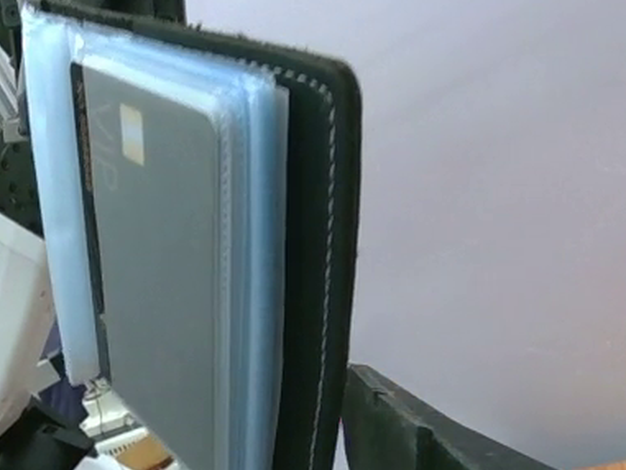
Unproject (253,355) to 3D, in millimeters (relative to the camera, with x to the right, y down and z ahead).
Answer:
(-11, 21, 123)

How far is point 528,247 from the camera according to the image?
0.67 metres

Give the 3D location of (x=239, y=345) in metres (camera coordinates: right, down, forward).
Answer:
(-0.013, 0.020, 0.124)

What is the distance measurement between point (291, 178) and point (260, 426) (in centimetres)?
4.7

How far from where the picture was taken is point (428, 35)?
63.5 centimetres

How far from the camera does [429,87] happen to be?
647 mm

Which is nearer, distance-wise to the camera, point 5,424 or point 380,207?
point 5,424

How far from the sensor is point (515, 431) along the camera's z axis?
0.73 m

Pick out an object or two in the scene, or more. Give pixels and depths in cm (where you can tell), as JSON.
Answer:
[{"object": "grey credit card", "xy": [151, 260]}, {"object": "holder", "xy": [316, 276], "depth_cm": 11.5}]

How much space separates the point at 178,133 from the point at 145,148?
0.02 meters

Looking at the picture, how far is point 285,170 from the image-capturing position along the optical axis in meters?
0.11

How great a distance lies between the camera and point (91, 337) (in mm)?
182

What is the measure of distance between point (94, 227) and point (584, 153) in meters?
0.54

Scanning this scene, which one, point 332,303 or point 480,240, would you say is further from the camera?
point 480,240

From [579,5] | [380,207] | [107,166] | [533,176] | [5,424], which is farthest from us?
[380,207]

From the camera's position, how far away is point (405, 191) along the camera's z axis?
0.68 meters

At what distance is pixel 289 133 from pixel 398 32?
0.56 meters

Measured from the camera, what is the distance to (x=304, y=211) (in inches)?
4.46
